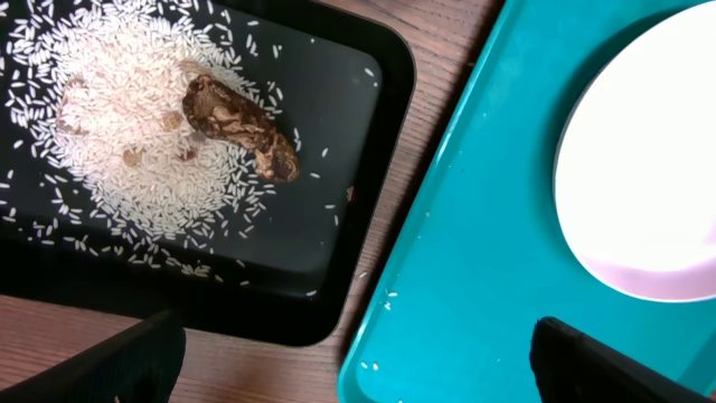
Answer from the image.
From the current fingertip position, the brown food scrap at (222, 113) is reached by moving 7.1 centimeters left, 3.1 centimeters up and 11.8 centimeters forward.
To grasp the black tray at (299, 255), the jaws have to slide left.
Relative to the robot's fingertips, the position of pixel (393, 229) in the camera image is higher.
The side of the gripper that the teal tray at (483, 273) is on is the right.
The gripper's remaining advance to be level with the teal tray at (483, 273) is 14.1 centimeters.
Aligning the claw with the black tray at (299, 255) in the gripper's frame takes 3.9 centimeters left and 6.6 centimeters down.
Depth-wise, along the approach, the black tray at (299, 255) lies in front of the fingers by 13.2 centimeters.
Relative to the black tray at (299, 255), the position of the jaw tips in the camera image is lower.
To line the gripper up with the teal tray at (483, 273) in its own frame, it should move 9.0 centimeters right and 8.8 centimeters down.
